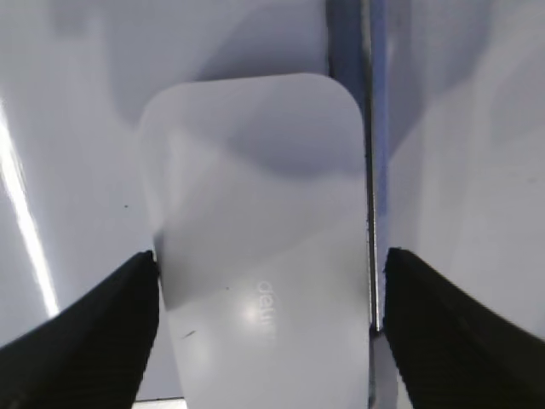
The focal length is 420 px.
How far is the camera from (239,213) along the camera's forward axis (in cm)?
12.1

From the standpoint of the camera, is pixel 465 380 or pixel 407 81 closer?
pixel 465 380

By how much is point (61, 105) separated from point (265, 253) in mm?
85

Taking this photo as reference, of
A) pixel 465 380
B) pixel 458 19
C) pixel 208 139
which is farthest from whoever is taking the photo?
pixel 458 19

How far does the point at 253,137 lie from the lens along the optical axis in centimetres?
11.8

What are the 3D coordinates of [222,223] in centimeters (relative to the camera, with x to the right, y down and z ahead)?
(-1.5, 1.0, 12.2)

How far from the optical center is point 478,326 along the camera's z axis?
8.0 cm

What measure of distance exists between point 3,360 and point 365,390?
0.114 metres

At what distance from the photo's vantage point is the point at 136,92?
140mm

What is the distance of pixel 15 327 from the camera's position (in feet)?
0.557

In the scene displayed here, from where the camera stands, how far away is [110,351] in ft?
0.289

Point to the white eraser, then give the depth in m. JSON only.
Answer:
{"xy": [260, 230], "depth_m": 0.123}

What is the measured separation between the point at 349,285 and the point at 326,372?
3.3cm

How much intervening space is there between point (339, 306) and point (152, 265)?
59 millimetres

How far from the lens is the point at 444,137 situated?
15.4cm

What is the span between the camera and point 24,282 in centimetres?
16.3

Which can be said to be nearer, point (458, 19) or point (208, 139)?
point (208, 139)

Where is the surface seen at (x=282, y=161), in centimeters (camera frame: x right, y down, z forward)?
(0.2, -0.8, 11.9)
